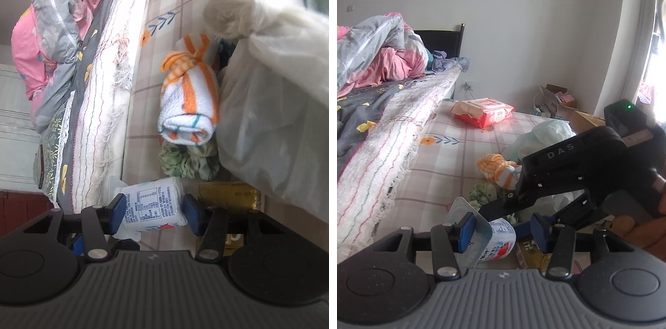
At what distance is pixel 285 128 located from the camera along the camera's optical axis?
0.067 m

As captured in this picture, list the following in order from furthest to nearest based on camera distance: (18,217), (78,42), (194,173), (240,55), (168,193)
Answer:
(18,217), (78,42), (194,173), (168,193), (240,55)

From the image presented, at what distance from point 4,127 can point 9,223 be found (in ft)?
4.439

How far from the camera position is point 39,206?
2.184m

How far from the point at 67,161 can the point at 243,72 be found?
0.360 metres

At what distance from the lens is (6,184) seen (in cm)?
192.7

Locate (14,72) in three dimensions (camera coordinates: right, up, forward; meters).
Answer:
(-2.220, 1.342, 1.890)

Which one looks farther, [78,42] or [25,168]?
[25,168]

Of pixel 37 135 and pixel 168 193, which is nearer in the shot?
pixel 168 193

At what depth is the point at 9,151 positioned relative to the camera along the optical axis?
1.946m

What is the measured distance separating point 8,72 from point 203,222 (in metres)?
3.212

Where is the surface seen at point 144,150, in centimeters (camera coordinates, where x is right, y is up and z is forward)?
(-2.7, 1.9, 25.4)

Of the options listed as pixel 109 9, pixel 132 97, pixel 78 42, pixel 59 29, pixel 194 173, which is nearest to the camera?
pixel 194 173

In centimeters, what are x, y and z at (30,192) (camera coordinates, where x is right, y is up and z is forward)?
(-186.6, -41.4, 216.2)

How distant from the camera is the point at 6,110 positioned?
1882mm

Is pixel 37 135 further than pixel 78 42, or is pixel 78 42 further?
pixel 37 135

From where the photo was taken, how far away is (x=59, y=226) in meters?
0.070

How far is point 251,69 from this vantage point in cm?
7.1

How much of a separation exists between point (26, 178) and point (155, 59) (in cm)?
269.4

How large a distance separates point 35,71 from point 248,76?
1.274 meters

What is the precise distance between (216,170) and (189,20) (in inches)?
8.43

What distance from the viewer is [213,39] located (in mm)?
145

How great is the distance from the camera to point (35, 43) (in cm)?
70.6
